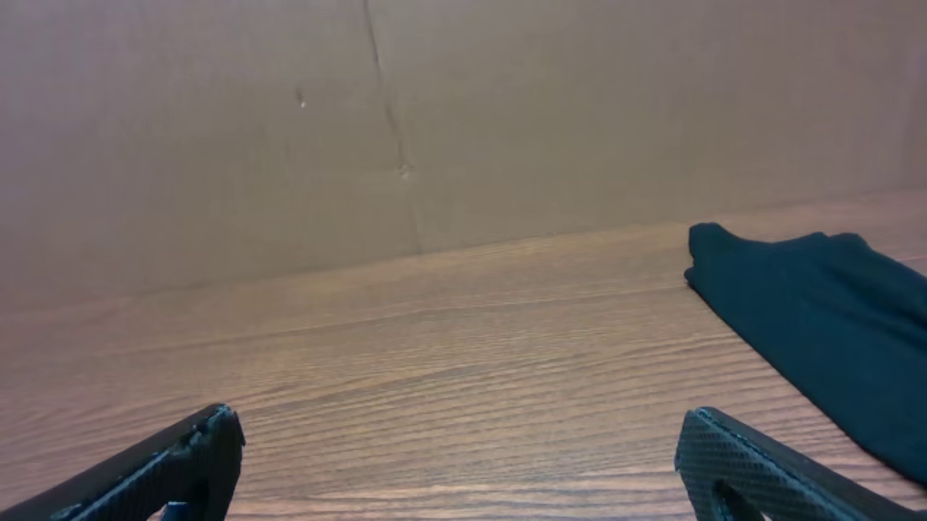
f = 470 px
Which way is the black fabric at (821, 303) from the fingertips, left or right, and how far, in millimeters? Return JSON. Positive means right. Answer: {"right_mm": 314}
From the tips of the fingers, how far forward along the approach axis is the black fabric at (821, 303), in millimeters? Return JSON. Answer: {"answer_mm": 283}
